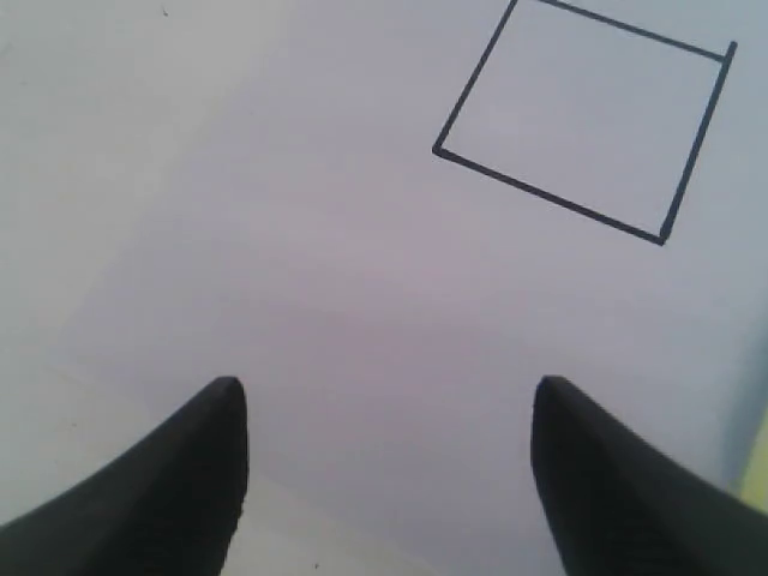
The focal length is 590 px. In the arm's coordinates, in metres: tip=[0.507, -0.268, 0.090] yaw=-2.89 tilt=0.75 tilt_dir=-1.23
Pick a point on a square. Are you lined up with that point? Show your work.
Square: pixel (588, 120)
Spot straight below the gripper: (408, 452)
Error right in the picture ≈ 0.077 m
Error up in the picture ≈ 0.131 m
Picture right, in the arm's axes = (cos(yaw), sin(yaw)) = (cos(-2.89), sin(-2.89)) = (-0.969, -0.249)
Picture up, in the arm's axes = (-sin(yaw), cos(yaw)) = (0.249, -0.969)
Move = error right × picture right + error up × picture up = 0.077 × (-0.969, -0.249) + 0.131 × (0.249, -0.969) = (-0.042, -0.146) m
Target = tip + move = (0.507, -0.268) + (-0.042, -0.146) = (0.465, -0.414) m
Distance to move = √((-0.042)² + (-0.146)²) = 0.152 m
Lined up (within 0.02 m)? 0.152 ≥ 0.02, so no
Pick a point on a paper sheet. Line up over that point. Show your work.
Paper sheet: pixel (361, 240)
Spot straight below the gripper: (408, 452)
Error right in the picture ≈ -0.017 m
Error up in the picture ≈ 0.079 m
Picture right, in the arm's axes = (cos(yaw), sin(yaw)) = (cos(-2.89), sin(-2.89)) = (-0.969, -0.249)
Picture up, in the arm's axes = (-sin(yaw), cos(yaw)) = (0.249, -0.969)
Move = error right × picture right + error up × picture up = -0.017 × (-0.969, -0.249) + 0.079 × (0.249, -0.969) = (0.036, -0.072) m
Target = tip + move = (0.507, -0.268) + (0.036, -0.072) = (0.543, -0.340) m
Distance to move = √(0.036² + (-0.072)²) = 0.080 m
Lined up before the move (within 0.02 m)? 0.080 ≥ 0.02, so no
